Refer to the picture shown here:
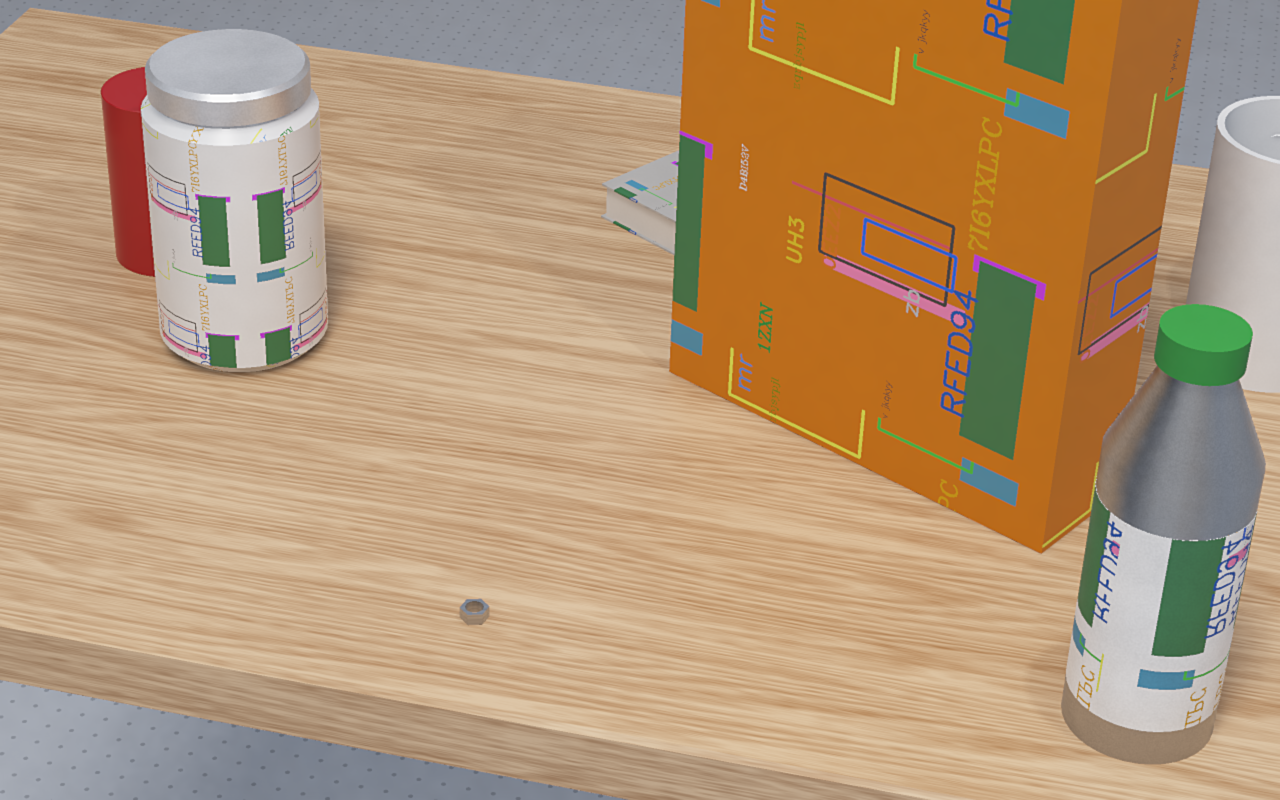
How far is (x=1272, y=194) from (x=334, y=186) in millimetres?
449

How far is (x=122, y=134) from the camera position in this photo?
1.108m

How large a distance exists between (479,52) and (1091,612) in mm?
2726

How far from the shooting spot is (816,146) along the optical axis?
97.8 centimetres

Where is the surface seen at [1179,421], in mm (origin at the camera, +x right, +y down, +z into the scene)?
(175, 7, 818)

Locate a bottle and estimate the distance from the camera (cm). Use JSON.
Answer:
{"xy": [1167, 547], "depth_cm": 83.2}

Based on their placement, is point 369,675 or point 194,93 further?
point 194,93

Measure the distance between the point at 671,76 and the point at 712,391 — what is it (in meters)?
2.428

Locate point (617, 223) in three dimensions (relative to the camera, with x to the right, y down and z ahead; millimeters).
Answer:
(-11, -84, 1197)

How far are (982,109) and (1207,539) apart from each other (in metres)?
0.186

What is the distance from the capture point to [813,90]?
3.174ft

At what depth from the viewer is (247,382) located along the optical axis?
1.072 metres

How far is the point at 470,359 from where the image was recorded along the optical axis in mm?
1093

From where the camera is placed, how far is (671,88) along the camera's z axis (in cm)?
343.0

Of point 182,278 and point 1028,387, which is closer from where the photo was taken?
point 1028,387

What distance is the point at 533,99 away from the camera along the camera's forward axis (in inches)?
51.53

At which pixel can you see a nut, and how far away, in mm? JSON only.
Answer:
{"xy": [474, 611], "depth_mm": 943}

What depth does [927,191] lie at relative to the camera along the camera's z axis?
37.37 inches

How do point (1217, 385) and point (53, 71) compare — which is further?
point (53, 71)
